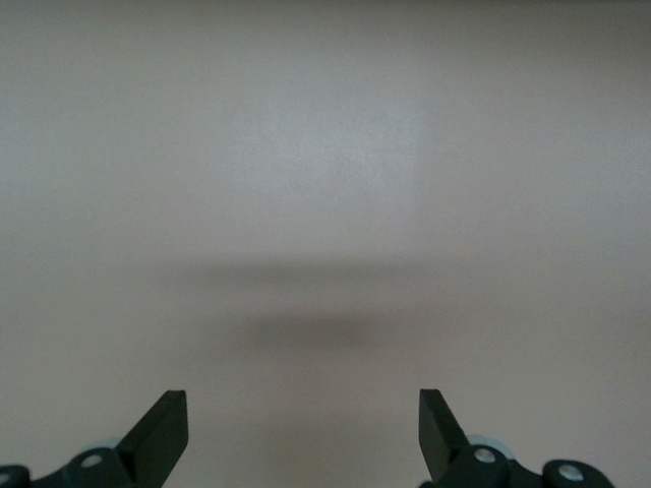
<question>Tell me how far it is between the spot at (177,447) and the spot at (521,243). (Unit: centimeters) Roughly is fine.</question>
<answer>49</answer>
<question>depth of the spot at (299,170)
(Unit: centimeters) Roughly is fine.</question>
<answer>50</answer>
<question>Who's closer to the camera, the spot at (618,348) or the spot at (177,447)?</question>
<answer>spot at (177,447)</answer>
<question>The spot at (601,271): less than 20 cm from camera?</question>
<answer>nope</answer>
<question>the camera and the spot at (521,243) more than 30 cm apart?</question>
<answer>yep</answer>
<question>Between the spot at (172,19) and the spot at (618,348), how far is it in centimeters? Roughly is fine.</question>
<answer>72</answer>
